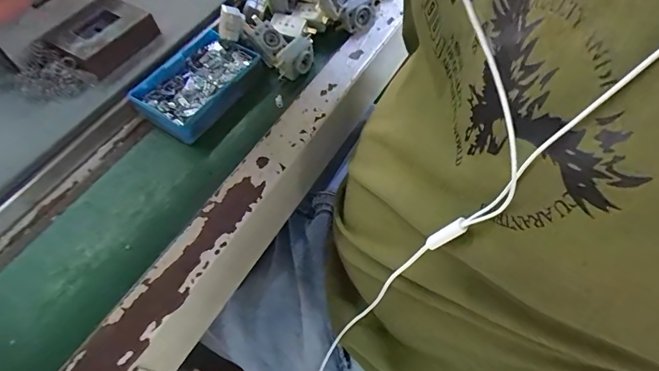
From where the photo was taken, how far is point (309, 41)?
1.423 ft

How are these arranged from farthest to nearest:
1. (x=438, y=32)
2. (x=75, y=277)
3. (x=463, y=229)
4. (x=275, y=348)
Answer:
(x=275, y=348)
(x=75, y=277)
(x=438, y=32)
(x=463, y=229)

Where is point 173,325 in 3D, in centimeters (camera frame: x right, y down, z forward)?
(-11.9, 10.7, 31.3)

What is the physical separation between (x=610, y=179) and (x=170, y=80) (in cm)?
38.9

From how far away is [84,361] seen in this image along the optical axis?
0.942 feet

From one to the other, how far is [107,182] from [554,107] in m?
0.358

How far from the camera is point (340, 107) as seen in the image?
16.36 inches

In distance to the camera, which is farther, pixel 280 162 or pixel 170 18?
pixel 170 18

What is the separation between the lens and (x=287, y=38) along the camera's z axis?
0.434m

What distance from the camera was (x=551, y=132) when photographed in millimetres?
145

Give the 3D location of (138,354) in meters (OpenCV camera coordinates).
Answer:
(-0.135, 0.120, 0.291)

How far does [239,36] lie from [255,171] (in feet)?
0.497

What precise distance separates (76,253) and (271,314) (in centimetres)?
17.6

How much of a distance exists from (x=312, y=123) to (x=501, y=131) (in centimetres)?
24.2

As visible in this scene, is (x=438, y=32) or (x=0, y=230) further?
(x=0, y=230)

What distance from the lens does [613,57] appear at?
12.4cm

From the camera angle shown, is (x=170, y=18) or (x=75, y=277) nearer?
(x=75, y=277)

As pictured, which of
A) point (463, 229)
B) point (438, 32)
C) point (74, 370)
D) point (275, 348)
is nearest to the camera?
point (463, 229)

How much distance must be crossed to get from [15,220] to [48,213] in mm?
24

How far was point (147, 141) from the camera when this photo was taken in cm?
39.0

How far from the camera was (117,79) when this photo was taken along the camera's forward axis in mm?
389

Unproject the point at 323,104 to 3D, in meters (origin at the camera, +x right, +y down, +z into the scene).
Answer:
(-0.006, -0.080, 0.404)

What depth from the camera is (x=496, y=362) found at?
0.259 m
